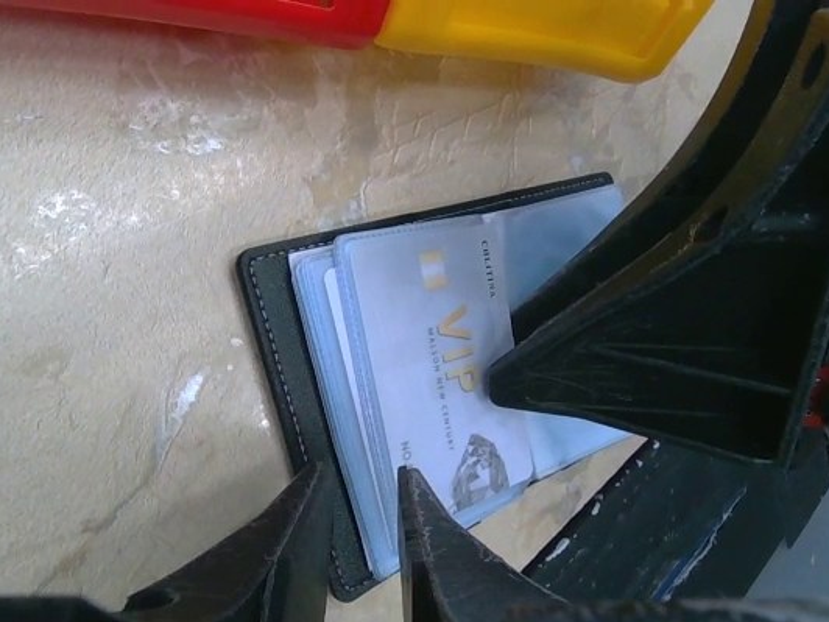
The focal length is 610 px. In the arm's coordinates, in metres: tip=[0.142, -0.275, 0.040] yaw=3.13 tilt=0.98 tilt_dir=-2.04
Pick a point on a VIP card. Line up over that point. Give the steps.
VIP card: at (441, 359)
Spot straight below the gripper: (309, 464)
Error right in the picture ≈ 0.040 m
Error up in the picture ≈ 0.030 m
Picture right, in the arm's axes = (cos(yaw), sin(yaw)) = (cos(3.13), sin(3.13)) = (-1.000, 0.012)
Picture up, in the arm's axes = (-sin(yaw), cos(yaw)) = (-0.012, -1.000)
Move = error right * picture right + error up * picture up = 0.040 * (-1.000, 0.012) + 0.030 * (-0.012, -1.000) = (-0.040, -0.030) m
Target = tip + move = (0.142, -0.275) + (-0.040, -0.030) = (0.102, -0.305) m
Distance to move = sqrt((-0.040)^2 + (-0.030)^2) = 0.050 m
Lined up before moving (within 0.02 m)? 0.050 >= 0.02, so no
